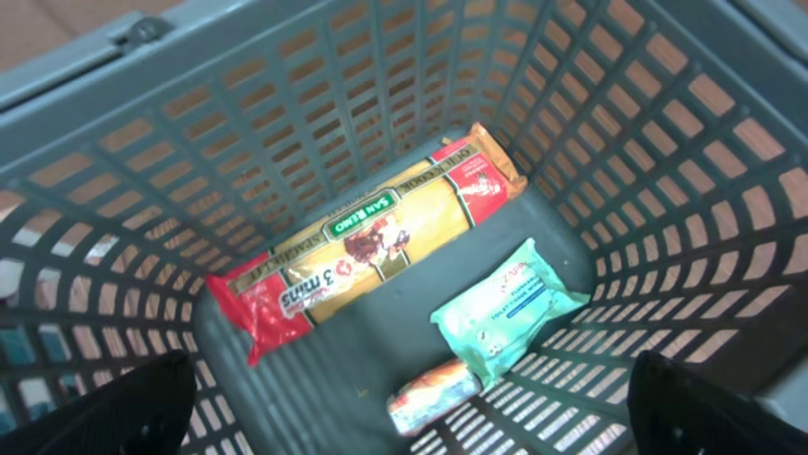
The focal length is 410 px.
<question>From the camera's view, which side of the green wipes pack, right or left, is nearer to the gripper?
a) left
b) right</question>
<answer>a</answer>
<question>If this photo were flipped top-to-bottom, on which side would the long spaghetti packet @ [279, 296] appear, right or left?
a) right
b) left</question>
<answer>b</answer>
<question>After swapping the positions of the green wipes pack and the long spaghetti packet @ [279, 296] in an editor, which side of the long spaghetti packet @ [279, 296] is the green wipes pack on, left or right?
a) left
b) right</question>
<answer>a</answer>
